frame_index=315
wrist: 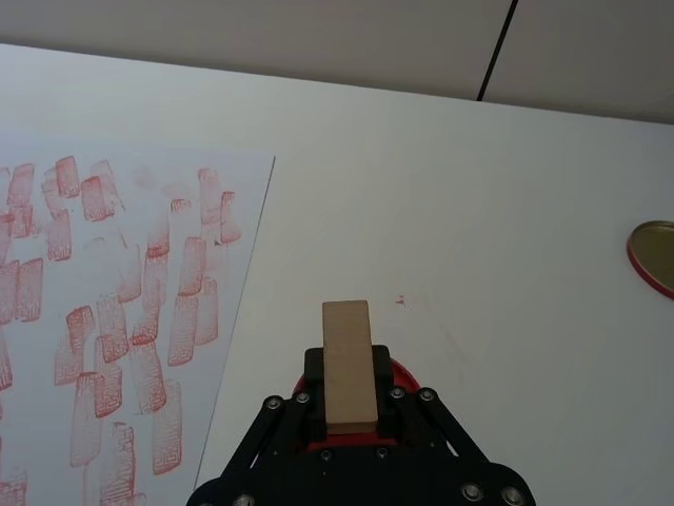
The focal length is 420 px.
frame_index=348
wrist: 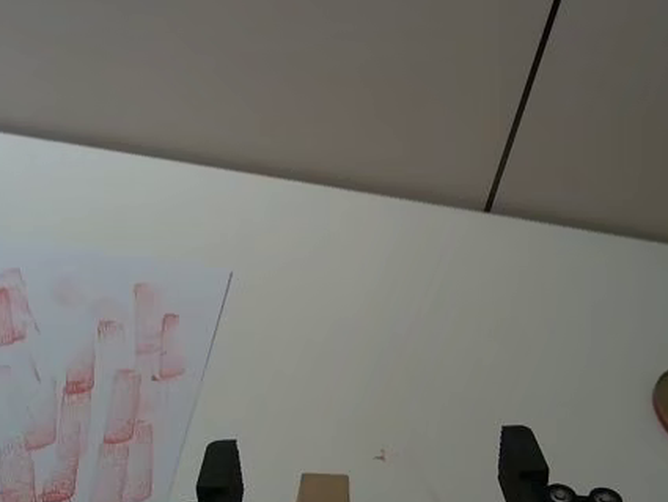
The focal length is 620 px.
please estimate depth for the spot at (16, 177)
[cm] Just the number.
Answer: 40.0
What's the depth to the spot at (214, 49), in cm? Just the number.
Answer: 41.6
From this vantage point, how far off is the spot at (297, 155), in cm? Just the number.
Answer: 45.9
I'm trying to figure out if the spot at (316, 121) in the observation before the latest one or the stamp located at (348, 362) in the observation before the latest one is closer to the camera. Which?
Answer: stamp located at (348, 362) in the observation before the latest one
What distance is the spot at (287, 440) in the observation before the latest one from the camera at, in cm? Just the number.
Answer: 13.7
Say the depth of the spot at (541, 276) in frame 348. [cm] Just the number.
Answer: 39.4
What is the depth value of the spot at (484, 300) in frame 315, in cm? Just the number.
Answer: 25.2
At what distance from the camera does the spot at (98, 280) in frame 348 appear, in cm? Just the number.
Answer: 34.7
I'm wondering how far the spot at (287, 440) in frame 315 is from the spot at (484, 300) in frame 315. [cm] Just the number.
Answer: 16.1
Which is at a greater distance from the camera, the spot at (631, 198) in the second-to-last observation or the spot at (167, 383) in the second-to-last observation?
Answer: spot at (631, 198) in the second-to-last observation
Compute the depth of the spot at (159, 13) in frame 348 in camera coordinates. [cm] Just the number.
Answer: 40.5
